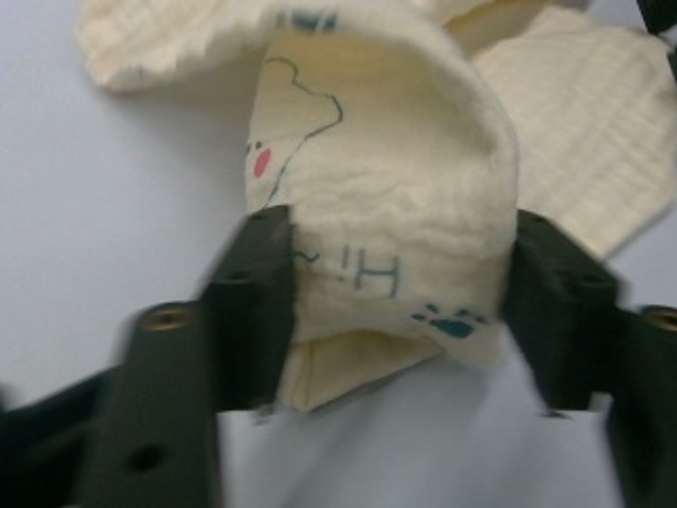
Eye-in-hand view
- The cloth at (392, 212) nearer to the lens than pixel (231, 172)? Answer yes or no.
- yes
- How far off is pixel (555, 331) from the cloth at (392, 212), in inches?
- approximately 1.5 inches
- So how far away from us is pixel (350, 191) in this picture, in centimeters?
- approximately 9.9 centimeters
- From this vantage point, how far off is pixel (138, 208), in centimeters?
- approximately 16.8 centimeters
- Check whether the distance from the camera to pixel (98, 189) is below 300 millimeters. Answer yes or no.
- yes
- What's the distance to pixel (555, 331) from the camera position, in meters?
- approximately 0.075 meters
